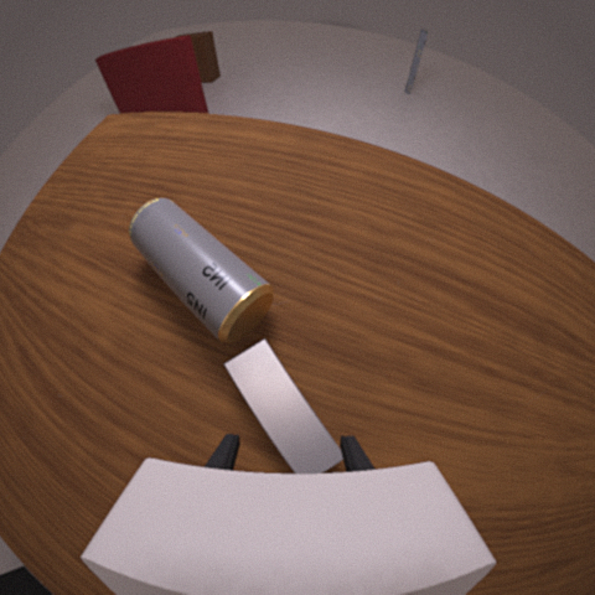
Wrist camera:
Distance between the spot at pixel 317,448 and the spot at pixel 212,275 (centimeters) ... 12.9
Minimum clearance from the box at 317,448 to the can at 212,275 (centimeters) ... 1.3
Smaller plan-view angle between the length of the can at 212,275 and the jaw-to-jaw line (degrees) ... 41
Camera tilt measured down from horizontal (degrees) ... 69
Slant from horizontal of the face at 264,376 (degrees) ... 0
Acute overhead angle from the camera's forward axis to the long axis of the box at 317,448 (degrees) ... 35
